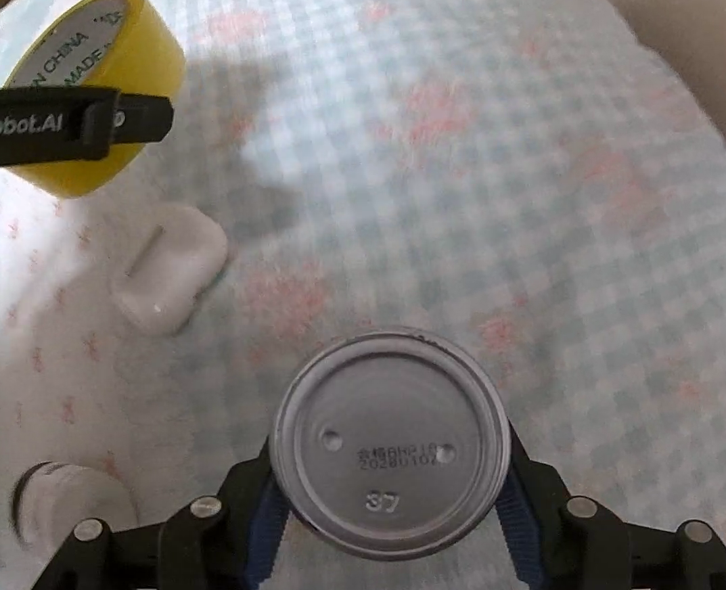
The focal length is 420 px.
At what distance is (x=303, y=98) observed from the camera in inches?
7.92

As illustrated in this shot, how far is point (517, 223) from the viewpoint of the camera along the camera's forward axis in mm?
172

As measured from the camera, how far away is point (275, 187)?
0.187 m

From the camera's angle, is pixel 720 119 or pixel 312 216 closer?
pixel 312 216

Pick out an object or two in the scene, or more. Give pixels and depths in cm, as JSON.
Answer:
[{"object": "silver metal can", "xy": [390, 455], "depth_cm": 8.2}, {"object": "white plastic block", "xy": [173, 273], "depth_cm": 17.1}, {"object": "blue-and-white checked cloth", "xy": [525, 198], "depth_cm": 17.5}]

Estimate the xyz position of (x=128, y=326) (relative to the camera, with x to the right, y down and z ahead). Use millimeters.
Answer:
(-113, 14, 178)

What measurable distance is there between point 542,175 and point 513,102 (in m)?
0.047

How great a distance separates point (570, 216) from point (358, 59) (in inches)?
5.57

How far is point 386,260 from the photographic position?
6.79 inches

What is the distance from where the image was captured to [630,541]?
0.055 meters

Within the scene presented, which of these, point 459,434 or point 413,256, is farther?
point 413,256

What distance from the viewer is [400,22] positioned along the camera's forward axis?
0.701 ft

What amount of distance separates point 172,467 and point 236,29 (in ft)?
0.849

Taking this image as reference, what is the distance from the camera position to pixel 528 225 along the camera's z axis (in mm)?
171

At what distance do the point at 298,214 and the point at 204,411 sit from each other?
9.4 cm

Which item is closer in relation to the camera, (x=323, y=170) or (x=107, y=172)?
(x=107, y=172)

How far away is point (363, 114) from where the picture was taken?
0.195 meters

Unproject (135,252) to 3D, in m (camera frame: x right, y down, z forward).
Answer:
(-0.110, -0.022, 0.178)
